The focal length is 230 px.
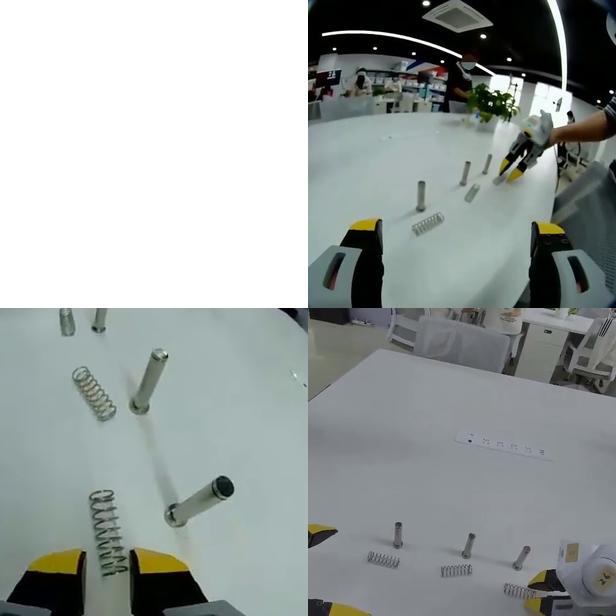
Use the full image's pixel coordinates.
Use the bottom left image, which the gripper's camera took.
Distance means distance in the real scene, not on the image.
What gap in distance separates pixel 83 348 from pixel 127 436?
0.374 ft

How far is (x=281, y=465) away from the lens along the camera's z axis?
216mm

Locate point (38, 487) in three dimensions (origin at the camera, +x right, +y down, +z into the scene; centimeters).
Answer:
(-7.1, 1.7, 12.8)

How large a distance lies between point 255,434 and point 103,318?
0.206 metres

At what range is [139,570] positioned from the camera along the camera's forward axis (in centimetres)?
9.3

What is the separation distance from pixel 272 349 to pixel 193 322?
205mm

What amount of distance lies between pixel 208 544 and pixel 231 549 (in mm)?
21

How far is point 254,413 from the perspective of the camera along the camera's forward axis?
0.241 meters

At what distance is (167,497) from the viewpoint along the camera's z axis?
0.155m

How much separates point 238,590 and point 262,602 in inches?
1.22

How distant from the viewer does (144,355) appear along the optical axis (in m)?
0.225

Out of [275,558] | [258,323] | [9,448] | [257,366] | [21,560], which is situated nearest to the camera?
[21,560]

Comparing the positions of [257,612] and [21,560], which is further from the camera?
[257,612]

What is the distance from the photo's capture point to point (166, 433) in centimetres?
18.1

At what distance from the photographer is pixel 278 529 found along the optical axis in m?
0.177

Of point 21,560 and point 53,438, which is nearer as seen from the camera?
point 21,560

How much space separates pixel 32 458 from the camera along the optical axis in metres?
0.135

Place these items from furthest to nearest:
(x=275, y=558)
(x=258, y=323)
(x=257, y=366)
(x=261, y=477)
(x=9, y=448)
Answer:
(x=258, y=323) > (x=257, y=366) > (x=261, y=477) > (x=275, y=558) > (x=9, y=448)

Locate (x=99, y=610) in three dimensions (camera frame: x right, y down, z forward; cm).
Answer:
(-2.6, 8.5, 10.8)

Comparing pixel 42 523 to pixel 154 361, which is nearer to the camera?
pixel 42 523

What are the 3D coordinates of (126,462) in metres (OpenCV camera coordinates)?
(-0.019, 0.000, 0.157)

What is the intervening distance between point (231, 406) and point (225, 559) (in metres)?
0.152

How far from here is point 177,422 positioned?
0.191 meters
